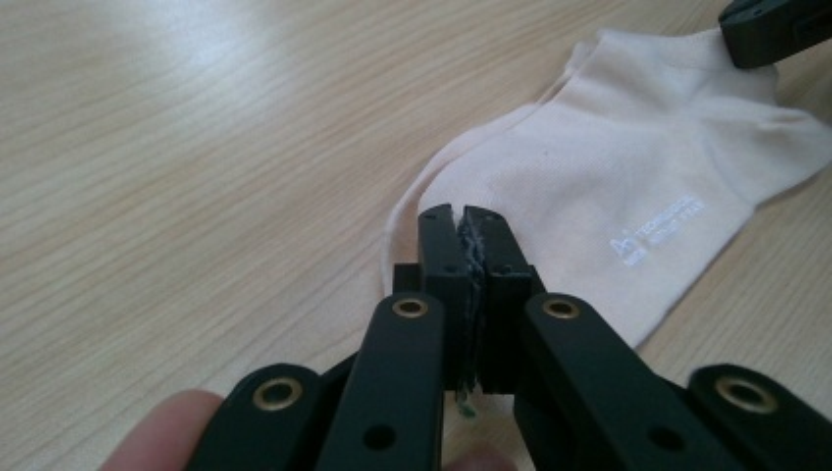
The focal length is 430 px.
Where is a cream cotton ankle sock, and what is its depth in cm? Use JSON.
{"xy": [624, 171], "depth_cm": 14.6}
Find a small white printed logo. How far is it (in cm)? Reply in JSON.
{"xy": [640, 240], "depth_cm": 13.4}
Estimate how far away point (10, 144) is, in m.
0.15
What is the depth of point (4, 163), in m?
0.15
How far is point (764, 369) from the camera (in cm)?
13.1
